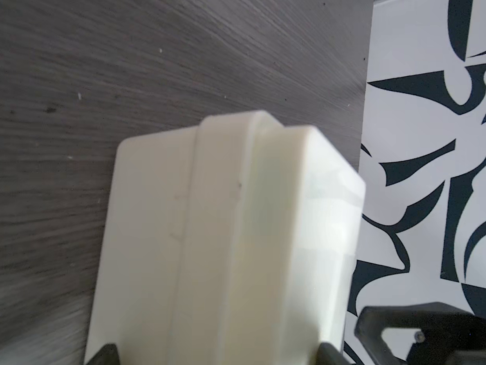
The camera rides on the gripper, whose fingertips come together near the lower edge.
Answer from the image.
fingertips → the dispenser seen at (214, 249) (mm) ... 45
